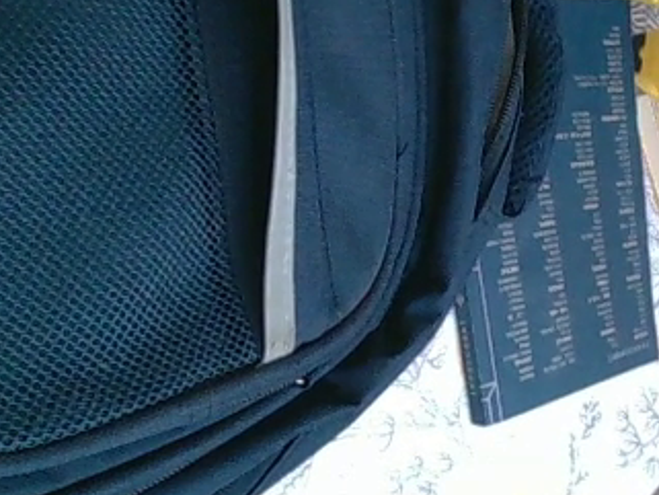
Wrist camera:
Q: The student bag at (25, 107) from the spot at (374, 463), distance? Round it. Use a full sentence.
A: The actual distance between the student bag at (25, 107) and the spot at (374, 463) is close to 0.19 m.
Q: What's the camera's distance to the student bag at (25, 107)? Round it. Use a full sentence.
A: As far as I can tell, the student bag at (25, 107) is 0.17 m from the camera.
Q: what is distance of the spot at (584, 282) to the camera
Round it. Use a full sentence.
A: The distance between the lens and the spot at (584, 282) is 0.37 m.
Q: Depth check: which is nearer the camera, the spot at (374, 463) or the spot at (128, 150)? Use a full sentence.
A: Comparing how far the spot at (374, 463) and the spot at (128, 150) are from the camera, the nearer is the spot at (128, 150).
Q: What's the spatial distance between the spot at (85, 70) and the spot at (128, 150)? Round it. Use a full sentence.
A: A straight line from the spot at (85, 70) to the spot at (128, 150) would be 0.02 m long.
